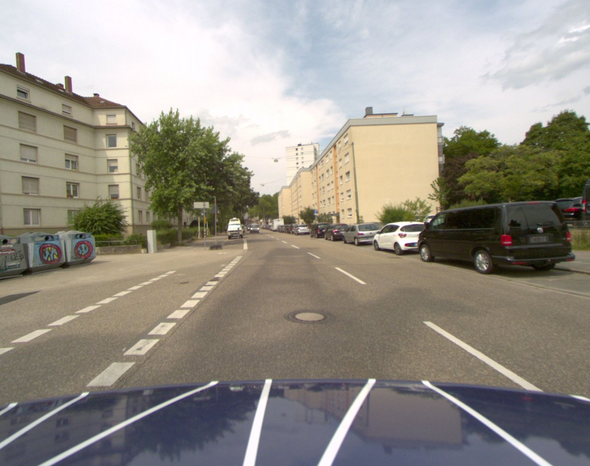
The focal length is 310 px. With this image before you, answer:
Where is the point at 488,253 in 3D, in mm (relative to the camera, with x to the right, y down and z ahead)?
(5254, 553, 8919)

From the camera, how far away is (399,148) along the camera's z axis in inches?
1756

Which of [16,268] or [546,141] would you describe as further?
[546,141]

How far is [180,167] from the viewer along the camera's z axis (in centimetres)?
2299

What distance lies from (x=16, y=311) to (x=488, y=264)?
11.9 meters

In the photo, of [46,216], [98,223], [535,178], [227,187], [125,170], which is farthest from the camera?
[125,170]

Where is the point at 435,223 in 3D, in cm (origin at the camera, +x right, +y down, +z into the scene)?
(505, -34, 1163)

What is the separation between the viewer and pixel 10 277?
10.4 meters

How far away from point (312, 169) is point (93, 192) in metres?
53.3

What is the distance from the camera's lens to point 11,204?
24.9 m

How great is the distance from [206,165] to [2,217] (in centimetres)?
1866

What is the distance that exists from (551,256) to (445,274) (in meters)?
2.44

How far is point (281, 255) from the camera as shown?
1474 centimetres

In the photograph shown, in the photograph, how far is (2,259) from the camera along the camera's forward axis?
1001 cm

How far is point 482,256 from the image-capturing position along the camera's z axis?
9060 mm

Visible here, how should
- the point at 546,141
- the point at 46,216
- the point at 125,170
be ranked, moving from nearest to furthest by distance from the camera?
the point at 46,216 → the point at 125,170 → the point at 546,141

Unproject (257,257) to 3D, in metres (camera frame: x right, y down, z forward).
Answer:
(-1.93, 1.22, 15.01)

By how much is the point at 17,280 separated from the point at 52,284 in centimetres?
229

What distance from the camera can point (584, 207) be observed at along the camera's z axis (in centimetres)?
1624

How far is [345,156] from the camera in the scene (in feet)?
157

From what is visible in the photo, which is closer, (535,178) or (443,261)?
(443,261)

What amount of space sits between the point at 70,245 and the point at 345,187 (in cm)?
4085

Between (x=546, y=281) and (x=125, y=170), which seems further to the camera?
(x=125, y=170)
